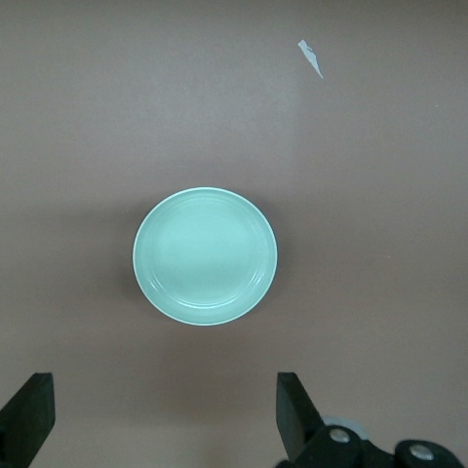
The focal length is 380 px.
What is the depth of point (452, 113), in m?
0.50
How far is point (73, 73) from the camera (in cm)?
49.1
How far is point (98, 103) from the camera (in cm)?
49.9
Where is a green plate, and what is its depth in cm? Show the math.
Location: (205, 253)
Edge pixels: (133, 256), (276, 256)
Apparent span = 276 - 133 = 143 px
Actual span ~ 19.8 cm
Depth = focal length * actual span / apparent span = 380 * 19.8 / 143 = 52.6 cm
